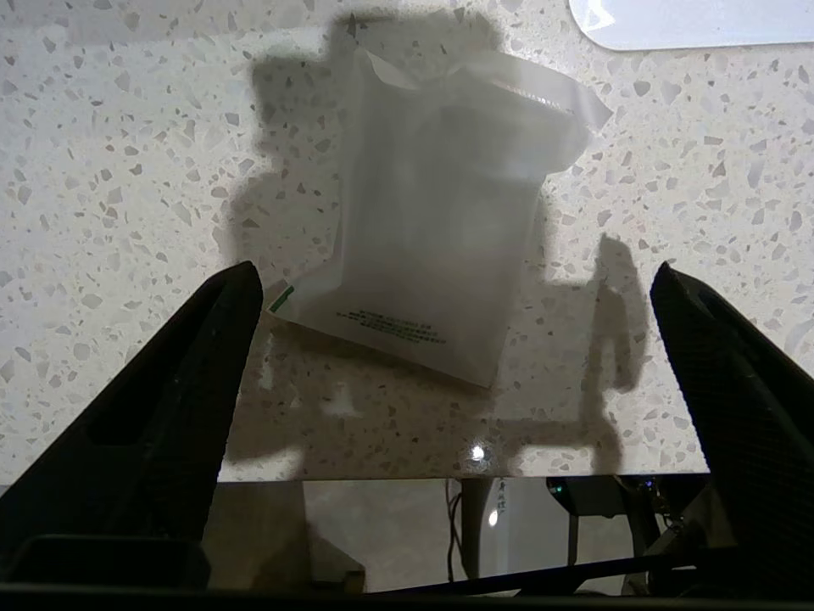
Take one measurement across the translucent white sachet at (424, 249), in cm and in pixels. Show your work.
Real span ≈ 8.2 cm
Opposite edges: (388, 356), (493, 52)
Span in pixels = √((493 − 388)² + (356 − 52)²) = 322 px
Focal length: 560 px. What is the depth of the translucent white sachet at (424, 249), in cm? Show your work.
Depth = focal length × real span / span in pixels = 560 × 8.2 / 322 = 14.3 cm
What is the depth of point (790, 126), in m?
0.148
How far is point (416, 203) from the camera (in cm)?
13.6
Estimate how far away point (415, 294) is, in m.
0.141
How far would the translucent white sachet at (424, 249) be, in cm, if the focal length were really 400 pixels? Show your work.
Depth = focal length × real span / span in pixels = 400 × 8.2 / 322 = 10.2 cm
